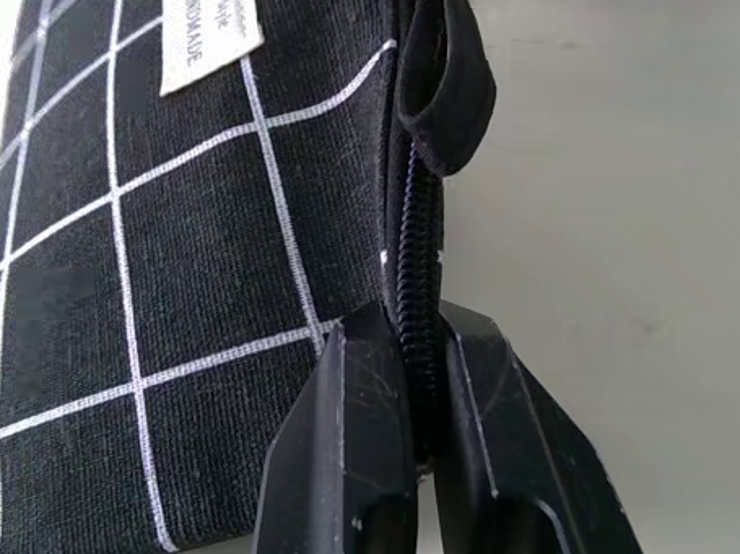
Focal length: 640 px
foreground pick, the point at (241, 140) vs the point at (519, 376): the point at (519, 376)
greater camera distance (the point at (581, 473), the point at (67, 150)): the point at (67, 150)
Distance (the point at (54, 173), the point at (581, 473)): 162mm
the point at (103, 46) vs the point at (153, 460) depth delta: 64mm
